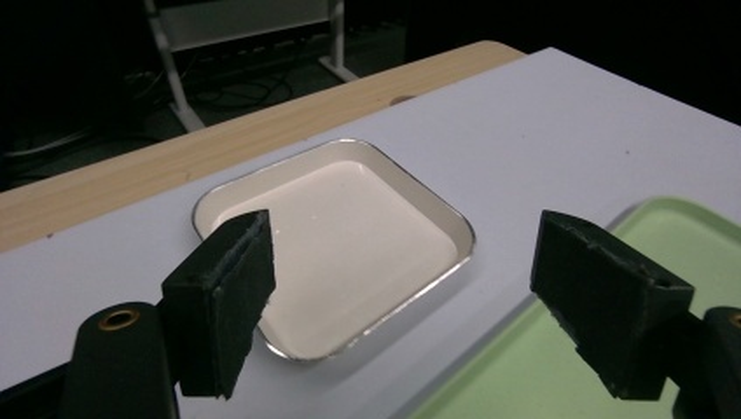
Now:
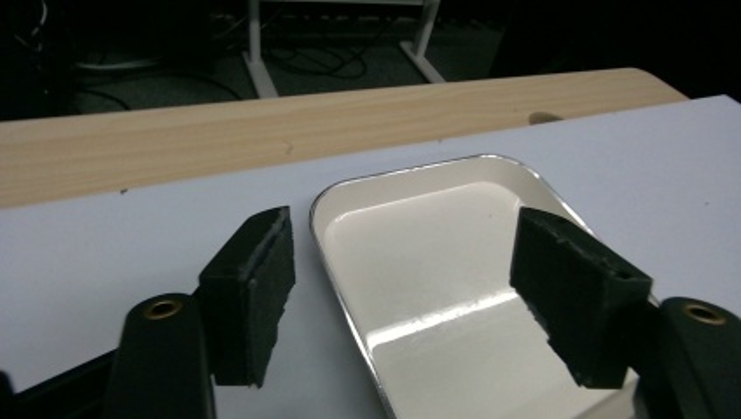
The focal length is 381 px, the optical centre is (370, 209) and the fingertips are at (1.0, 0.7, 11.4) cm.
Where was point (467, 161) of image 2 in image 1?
[317, 149]
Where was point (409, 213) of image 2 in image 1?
[278, 199]
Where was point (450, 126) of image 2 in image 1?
[322, 125]
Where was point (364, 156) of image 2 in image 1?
[241, 165]
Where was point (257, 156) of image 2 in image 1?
[162, 187]
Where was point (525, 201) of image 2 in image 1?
[371, 168]
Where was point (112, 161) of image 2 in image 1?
[40, 218]
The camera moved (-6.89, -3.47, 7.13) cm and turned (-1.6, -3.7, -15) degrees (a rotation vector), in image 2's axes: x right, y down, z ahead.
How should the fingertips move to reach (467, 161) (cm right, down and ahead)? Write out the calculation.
In image 1: (317, 149)
Lens distortion: small
With the camera's turn undone = (317, 149) rotated by (1.6, 3.7, 15) degrees = (360, 130)
Shift in x = 360 - 467 = -107 px
Pixels from centre = 360 - 370 = -10 px
Depth = (focal length * move right - pixels from centre * move ahead) / shift = (381 * (-6.89) - (-10) * 7.13) / (-107) = (-2625.09 - (-71.3)) / (-107) = -2553.79 / (-107) = 23.9 cm
Right of the camera = (x - centre x) * depth / focal length = (467 - 370) * 23.9 / 381 = 6.1 cm
Down from the camera = (y - centre y) * depth / focal length = (161 - 209) * 23.9 / 381 = -3.0 cm
From the fingertips = (right, down, depth) - fingertips = (6.1, -3.0, 23.9) - (1.0, 0.7, 11.4) = (5.1, -3.7, 12.5) cm
If I closed now, would that point be between the fingertips? no
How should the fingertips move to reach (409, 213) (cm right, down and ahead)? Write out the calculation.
In image 1: (278, 199)
Lens distortion: small
With the camera's turn undone = (278, 199) rotated by (1.6, 3.7, 15) degrees = (310, 169)
Shift in x = 310 - 409 = -99 px
Pixels from centre = 310 - 370 = -60 px
Depth = (focal length * move right - pixels from centre * move ahead) / shift = (381 * (-6.89) - (-60) * 7.13) / (-99) = (-2625.09 - (-427.8)) / (-99) = -2197.29 / (-99) = 22.2 cm
Right of the camera = (x - centre x) * depth / focal length = (409 - 370) * 22.2 / 381 = 2.3 cm
Down from the camera = (y - centre y) * depth / focal length = (213 - 209) * 22.2 / 381 = 0.2 cm
From the fingertips = (right, down, depth) - fingertips = (2.3, 0.2, 22.2) - (1.0, 0.7, 11.4) = (1.3, -0.5, 10.8) cm
If I closed now, would that point be between the fingertips? no
